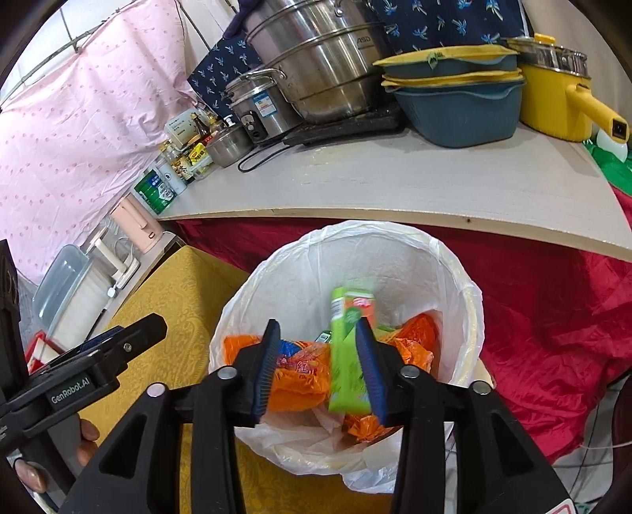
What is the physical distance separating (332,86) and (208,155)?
0.67m

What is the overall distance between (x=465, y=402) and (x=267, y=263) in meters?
0.26

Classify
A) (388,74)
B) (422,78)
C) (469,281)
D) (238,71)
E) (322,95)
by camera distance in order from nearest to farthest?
(469,281) < (422,78) < (388,74) < (322,95) < (238,71)

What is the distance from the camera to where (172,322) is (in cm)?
34.8

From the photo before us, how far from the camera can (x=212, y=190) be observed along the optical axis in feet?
2.17

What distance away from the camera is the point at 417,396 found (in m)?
0.06

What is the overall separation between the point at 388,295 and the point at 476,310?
177 mm

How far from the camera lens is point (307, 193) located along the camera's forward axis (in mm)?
353

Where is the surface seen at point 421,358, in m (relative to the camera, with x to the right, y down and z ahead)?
(0.111, 0.099, 0.234)

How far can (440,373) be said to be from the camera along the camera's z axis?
0.735 feet

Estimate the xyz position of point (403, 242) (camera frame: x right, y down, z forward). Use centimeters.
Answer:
(8.8, -2.4, 24.1)

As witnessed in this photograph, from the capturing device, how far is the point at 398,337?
28.0cm

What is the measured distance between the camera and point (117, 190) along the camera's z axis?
80.5 cm

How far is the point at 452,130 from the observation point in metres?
0.26

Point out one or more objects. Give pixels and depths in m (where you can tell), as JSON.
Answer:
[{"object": "green carton", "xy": [348, 356]}, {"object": "white bag", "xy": [300, 273], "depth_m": 0.311}, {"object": "bin", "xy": [470, 316], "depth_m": 0.151}, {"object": "orange wrappers", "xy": [300, 376], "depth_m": 0.230}]

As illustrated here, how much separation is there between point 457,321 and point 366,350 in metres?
0.12

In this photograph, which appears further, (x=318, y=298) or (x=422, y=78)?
(x=318, y=298)

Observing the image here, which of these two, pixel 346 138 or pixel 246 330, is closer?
pixel 246 330
